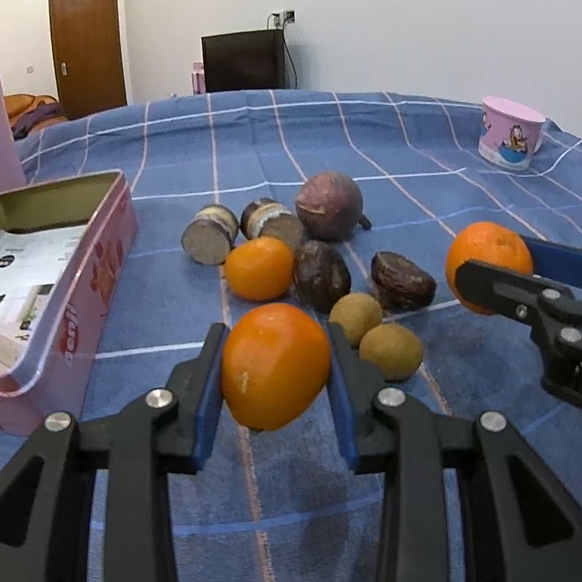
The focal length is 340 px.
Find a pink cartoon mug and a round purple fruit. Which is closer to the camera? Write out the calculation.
Pink cartoon mug: pixel (510, 139), depth ≈ 37.1 cm
Round purple fruit: pixel (329, 206), depth ≈ 22.2 cm
Compare the depths: 22.2 < 37.1
Answer: round purple fruit
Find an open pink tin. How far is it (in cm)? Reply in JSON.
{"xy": [5, 295], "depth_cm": 19.1}
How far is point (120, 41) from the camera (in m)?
3.460
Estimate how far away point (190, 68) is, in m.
2.504
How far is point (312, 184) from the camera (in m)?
0.232
